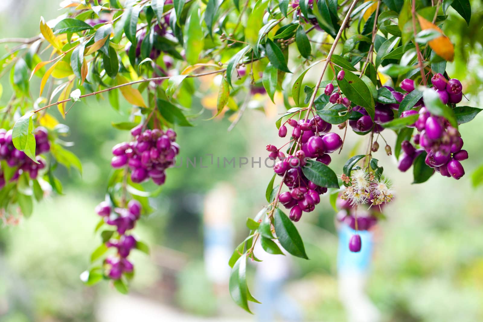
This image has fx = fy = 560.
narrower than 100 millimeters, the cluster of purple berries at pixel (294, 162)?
yep
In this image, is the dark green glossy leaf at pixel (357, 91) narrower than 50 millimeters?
yep
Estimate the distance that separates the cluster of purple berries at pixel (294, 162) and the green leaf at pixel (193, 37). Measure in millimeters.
155 millimeters
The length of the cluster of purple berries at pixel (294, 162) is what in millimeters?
108 millimeters
